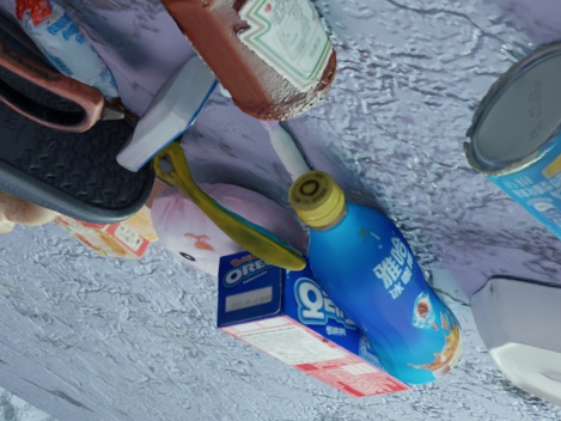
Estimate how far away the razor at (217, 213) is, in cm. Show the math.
Edge pixels: (162, 149), (294, 270)
True span across the view: about 11.9 cm
Span in pixels = sqrt((294 - 162)^2 + (270 - 149)^2) = 179 px
Focal length: about 1100 px
Distance = focal length * true span / span in pixels = 1100 * 11.9 / 179 = 73.1 cm
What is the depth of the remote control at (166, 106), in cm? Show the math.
Edge pixels: (203, 60), (126, 169)
True span across the view: about 8.2 cm
Span in pixels = sqrt((203 - 126)^2 + (169 - 60)^2) = 133 px
Distance = focal length * true span / span in pixels = 1100 * 8.2 / 133 = 67.8 cm
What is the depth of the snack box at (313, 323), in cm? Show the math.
Edge pixels: (217, 290), (408, 388)
True span across the view: about 15.8 cm
Span in pixels = sqrt((408 - 217)^2 + (388 - 290)^2) = 215 px
Distance = focal length * true span / span in pixels = 1100 * 15.8 / 215 = 80.8 cm
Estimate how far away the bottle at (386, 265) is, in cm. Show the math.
Edge pixels: (297, 177), (448, 371)
True span across the view: about 16.4 cm
Span in pixels = sqrt((448 - 297)^2 + (371 - 177)^2) = 246 px
Distance = focal length * true span / span in pixels = 1100 * 16.4 / 246 = 73.3 cm
